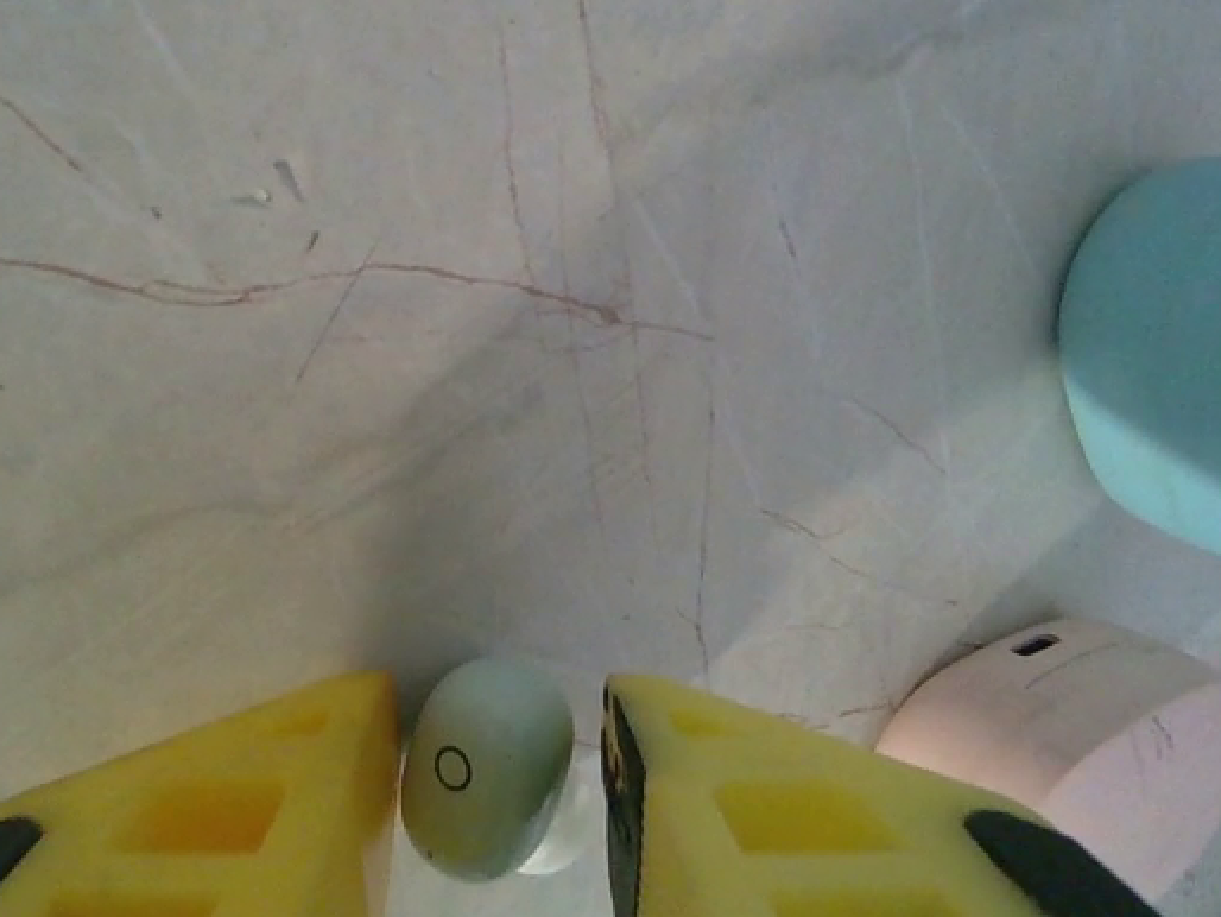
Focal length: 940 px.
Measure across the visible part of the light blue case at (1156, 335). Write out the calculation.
True size ≈ 5.0 cm
Endpoints: (1156, 169), (1156, 528)
Apparent size = 528 − 169 = 359 px
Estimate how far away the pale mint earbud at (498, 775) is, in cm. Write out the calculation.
True size ≈ 1.9 cm
Endpoints: (498, 659), (498, 877)
Apparent size = 877 − 659 = 218 px
Depth = focal length × true size / apparent size = 940 × 1.9 / 218 = 8.2 cm
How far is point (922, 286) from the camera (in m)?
0.11
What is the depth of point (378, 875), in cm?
8.1
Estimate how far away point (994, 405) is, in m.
0.13
